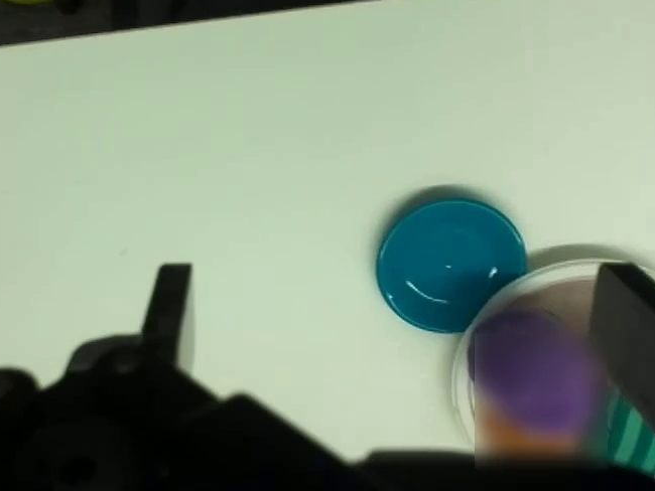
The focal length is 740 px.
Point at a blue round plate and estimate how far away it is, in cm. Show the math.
Position in the image: (450, 255)
Edge pixels: (394, 310), (498, 211)
Span in the image = √((498 − 394)² + (310 − 211)²) = 144 px
Physical span ≈ 9.7 cm
Distance from the camera = focal length × physical span / span in the image = 740 × 9.7 / 144 = 49.8 cm
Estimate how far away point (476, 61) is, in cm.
48.4
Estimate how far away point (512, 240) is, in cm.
49.7
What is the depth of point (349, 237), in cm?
51.6
